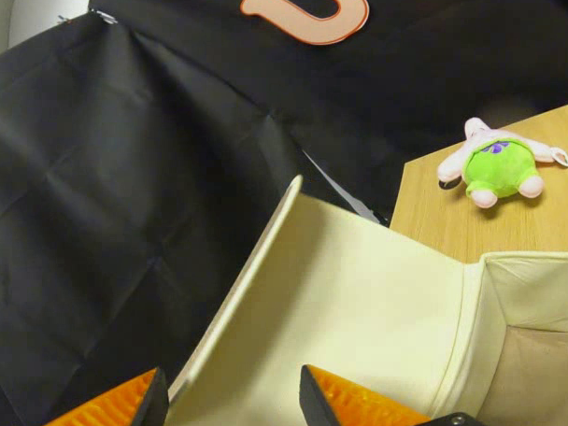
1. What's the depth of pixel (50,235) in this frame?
58.9 cm
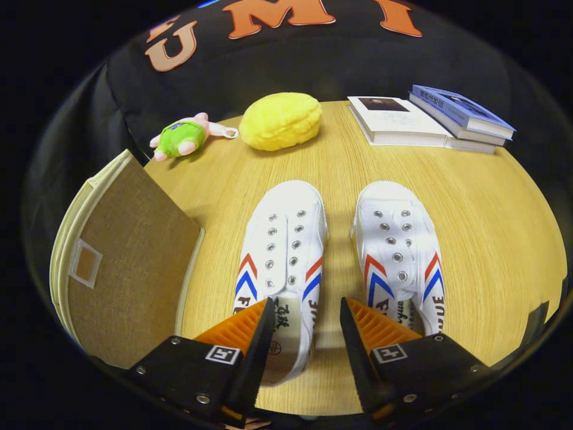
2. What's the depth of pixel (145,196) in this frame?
17.4 cm
